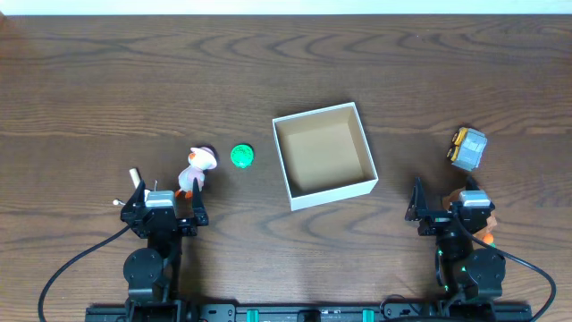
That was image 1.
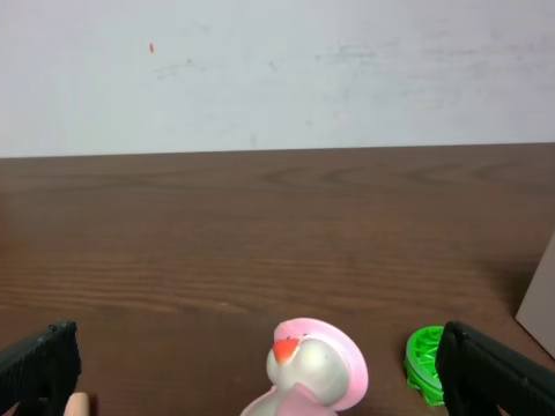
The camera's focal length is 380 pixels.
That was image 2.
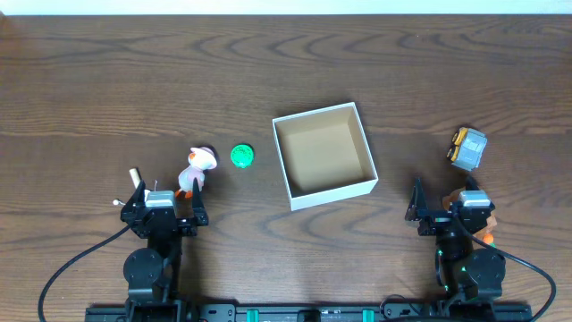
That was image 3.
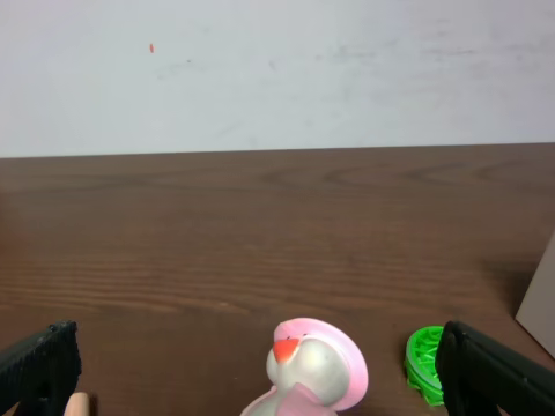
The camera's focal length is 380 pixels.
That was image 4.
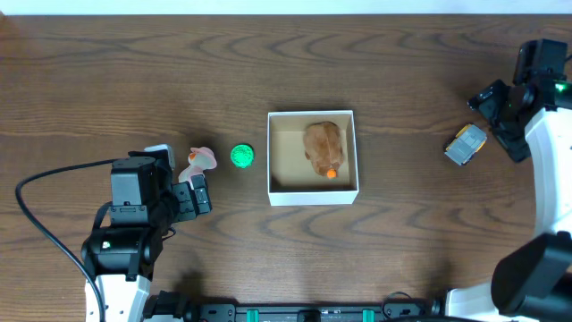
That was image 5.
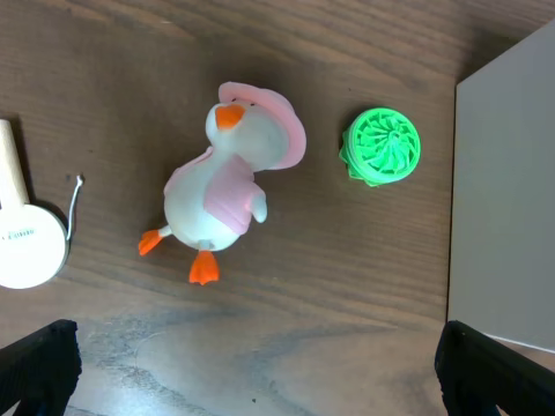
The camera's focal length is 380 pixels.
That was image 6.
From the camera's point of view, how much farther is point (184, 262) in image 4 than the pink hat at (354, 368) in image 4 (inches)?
5.6 inches

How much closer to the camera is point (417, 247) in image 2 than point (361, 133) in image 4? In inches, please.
8.2 inches

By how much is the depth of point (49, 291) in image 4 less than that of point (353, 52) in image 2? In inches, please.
7.7 inches

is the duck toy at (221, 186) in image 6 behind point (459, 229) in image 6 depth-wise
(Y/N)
N

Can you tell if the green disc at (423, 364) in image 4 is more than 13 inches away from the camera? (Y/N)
N

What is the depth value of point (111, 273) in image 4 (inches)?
14.4 inches

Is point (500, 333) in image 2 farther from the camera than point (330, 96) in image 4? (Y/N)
N

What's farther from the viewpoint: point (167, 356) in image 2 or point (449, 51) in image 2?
point (449, 51) in image 2

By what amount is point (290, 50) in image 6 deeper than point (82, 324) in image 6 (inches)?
2.3 inches

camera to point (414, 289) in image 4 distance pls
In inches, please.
13.5 inches

